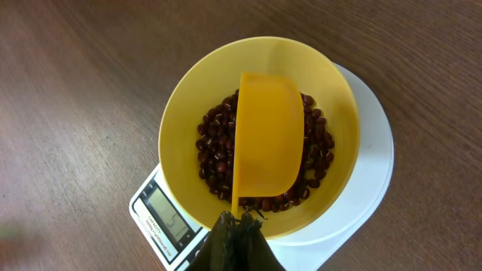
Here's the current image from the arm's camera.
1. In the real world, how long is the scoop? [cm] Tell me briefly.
close to 5.6 cm
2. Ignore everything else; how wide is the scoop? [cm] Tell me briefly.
Roughly 3.1 cm.
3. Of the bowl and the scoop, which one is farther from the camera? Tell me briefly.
The bowl is more distant.
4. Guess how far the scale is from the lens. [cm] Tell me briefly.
I'd say 21.1 cm.
